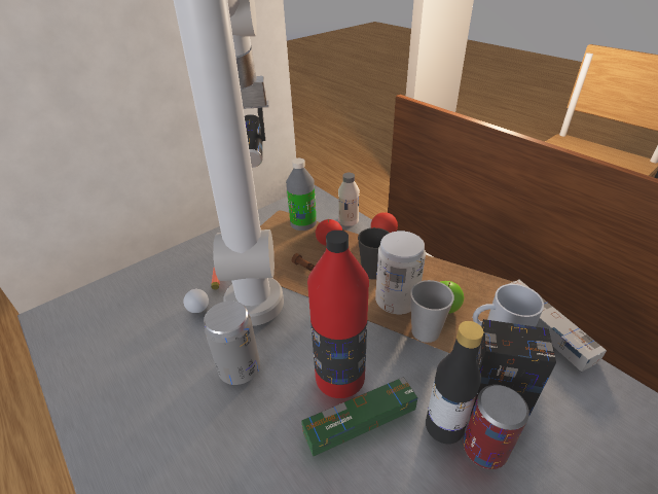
Prompt: Which of these two is further from the camera: the bottle at column 349, row 201, the box at column 515, row 358?
Response: Farther: the bottle

Prompt: Which one is farther, camera-wise: pixel column 429, row 274 or the can at column 495, row 426?
Response: The more distant is pixel column 429, row 274.

Prompt: Which sits closer to the camera, the ball at column 385, row 221 or pixel column 290, row 107, in this frame?
Response: Pretty sure it's the ball at column 385, row 221.

Prompt: What is the true 3D distance from the can at column 495, row 426 to the ball at column 385, row 221, in centimeters?
Response: 55.1 cm or so.

Prompt: What's the z-distance of pixel column 121, row 266 from the camera, in centimeters?
Response: Maybe 109.9 cm.

